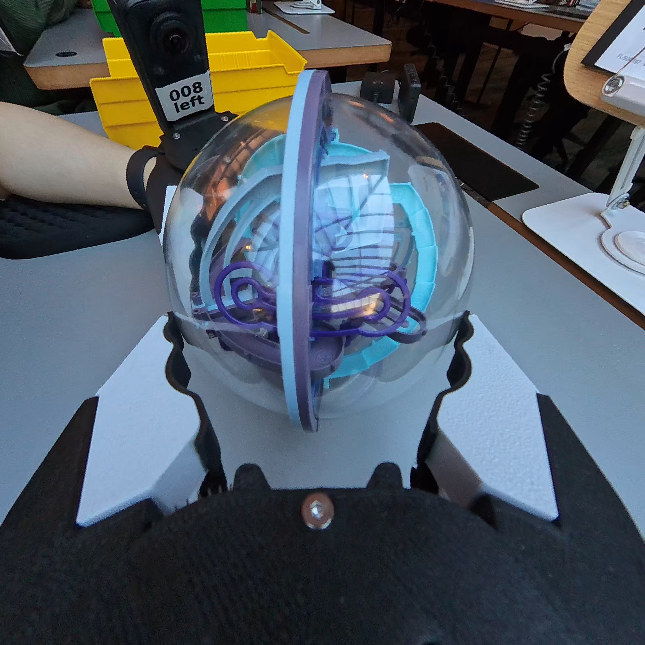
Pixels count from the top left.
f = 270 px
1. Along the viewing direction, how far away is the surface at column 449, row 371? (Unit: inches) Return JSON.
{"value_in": 4.2}
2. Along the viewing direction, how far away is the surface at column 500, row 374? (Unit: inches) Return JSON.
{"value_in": 3.4}
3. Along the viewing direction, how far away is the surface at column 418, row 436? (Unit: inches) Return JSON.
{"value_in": 7.9}
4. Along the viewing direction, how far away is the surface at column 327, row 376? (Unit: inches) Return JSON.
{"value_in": 3.9}
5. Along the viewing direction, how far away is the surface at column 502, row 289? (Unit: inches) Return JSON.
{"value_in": 11.2}
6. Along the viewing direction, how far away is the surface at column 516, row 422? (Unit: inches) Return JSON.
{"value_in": 2.8}
